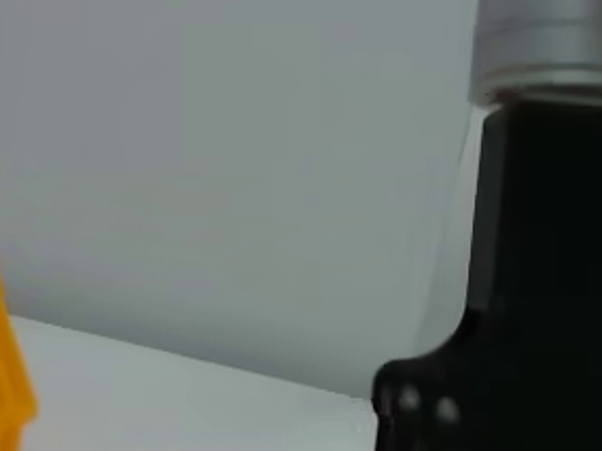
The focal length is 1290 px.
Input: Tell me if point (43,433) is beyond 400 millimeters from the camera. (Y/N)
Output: Y
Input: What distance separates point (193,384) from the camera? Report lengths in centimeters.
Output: 76.5 centimeters.
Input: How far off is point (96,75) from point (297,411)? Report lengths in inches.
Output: Approximately 10.1 inches.
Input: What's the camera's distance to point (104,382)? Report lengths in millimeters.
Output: Close to 734 millimeters.
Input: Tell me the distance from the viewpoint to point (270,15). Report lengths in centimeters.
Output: I'd estimate 81.2 centimeters.
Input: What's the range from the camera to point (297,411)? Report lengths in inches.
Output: It's 29.8 inches away.
